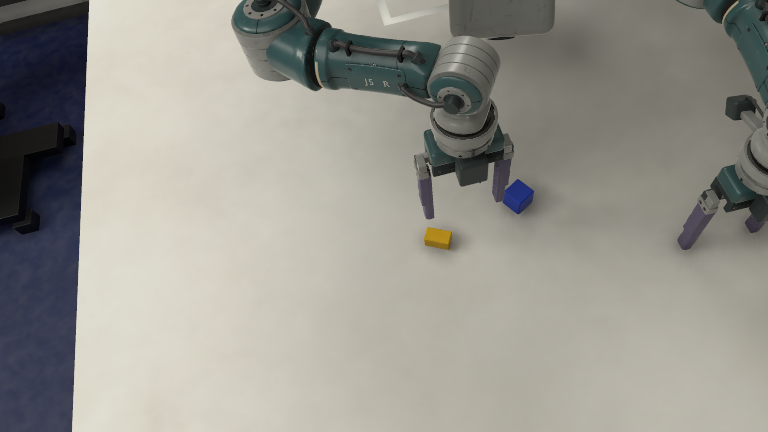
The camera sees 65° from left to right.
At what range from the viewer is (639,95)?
0.916 metres

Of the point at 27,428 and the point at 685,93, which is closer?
the point at 685,93

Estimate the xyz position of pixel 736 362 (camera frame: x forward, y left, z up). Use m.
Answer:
(0.711, -0.411, -0.171)

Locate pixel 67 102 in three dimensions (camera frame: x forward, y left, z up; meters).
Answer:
(2.305, 1.198, 0.429)

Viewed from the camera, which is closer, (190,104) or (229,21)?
(190,104)

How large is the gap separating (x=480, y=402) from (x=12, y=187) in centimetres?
190.0

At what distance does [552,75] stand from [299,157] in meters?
0.415

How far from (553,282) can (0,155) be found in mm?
2046

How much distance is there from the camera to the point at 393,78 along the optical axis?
583 millimetres

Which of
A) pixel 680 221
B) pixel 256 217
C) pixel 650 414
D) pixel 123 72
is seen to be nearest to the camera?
pixel 650 414

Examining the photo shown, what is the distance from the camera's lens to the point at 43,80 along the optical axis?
93.71 inches

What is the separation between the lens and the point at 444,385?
0.737 metres

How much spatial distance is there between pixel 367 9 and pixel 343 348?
0.614m

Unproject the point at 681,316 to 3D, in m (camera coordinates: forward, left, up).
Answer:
(0.745, -0.364, -0.123)

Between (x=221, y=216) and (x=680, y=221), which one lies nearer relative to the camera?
(x=680, y=221)

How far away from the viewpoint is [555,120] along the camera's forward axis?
91.2cm

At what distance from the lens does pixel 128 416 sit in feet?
2.504

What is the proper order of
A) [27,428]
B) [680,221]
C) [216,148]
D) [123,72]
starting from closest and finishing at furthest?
[680,221] → [216,148] → [123,72] → [27,428]

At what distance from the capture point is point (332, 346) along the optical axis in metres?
0.778

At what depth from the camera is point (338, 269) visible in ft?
2.725

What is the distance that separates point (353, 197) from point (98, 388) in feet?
1.381

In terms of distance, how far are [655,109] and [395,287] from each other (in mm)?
470

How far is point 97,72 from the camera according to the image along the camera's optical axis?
107.7 centimetres
